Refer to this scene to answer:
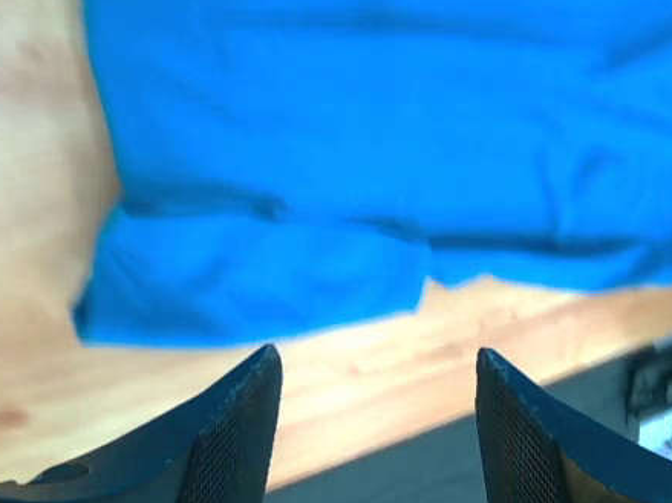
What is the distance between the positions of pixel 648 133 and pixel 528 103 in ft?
0.311

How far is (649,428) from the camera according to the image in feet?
1.654

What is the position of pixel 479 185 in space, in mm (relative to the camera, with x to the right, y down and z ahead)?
(81, -37, 333)

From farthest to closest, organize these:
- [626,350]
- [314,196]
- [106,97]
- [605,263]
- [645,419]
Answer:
1. [645,419]
2. [626,350]
3. [605,263]
4. [314,196]
5. [106,97]

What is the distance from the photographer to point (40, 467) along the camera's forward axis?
32.2 cm

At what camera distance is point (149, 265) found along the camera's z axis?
0.280 m

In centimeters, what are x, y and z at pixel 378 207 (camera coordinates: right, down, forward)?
(2.3, -2.3, 31.7)

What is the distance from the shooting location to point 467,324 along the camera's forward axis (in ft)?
1.263

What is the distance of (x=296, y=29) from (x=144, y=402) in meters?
0.207

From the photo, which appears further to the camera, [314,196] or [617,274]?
[617,274]

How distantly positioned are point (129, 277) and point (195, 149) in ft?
0.212

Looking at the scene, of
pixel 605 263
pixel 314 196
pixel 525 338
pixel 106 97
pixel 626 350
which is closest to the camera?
pixel 106 97

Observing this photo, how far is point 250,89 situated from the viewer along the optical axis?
27.2 cm

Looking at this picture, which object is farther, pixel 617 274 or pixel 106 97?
pixel 617 274

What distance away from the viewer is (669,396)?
49.1 centimetres

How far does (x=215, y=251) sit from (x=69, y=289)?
0.070 metres

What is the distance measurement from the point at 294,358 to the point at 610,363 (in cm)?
26.4

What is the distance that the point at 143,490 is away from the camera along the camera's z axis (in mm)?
66

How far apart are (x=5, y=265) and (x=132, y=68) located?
105 millimetres

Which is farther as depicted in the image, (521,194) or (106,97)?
(521,194)

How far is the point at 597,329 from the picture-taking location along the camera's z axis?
433mm

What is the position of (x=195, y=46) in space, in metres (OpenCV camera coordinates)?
(-0.059, -0.086, 0.259)

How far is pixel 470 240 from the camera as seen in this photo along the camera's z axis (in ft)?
1.141
